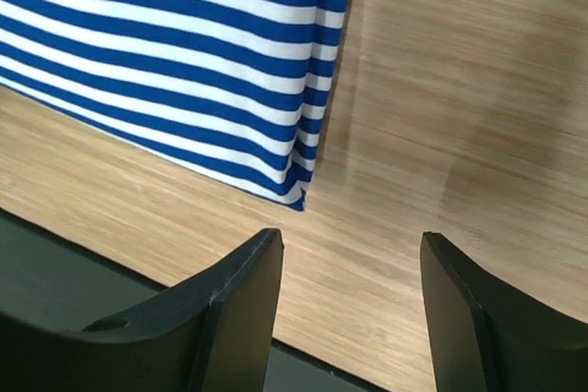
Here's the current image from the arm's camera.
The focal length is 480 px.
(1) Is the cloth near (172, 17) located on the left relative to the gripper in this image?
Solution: yes
